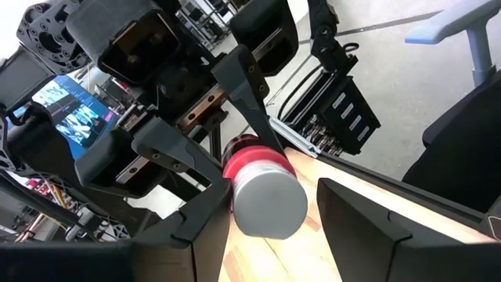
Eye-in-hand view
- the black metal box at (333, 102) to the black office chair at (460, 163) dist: 27.9 cm
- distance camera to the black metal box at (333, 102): 61.4 cm
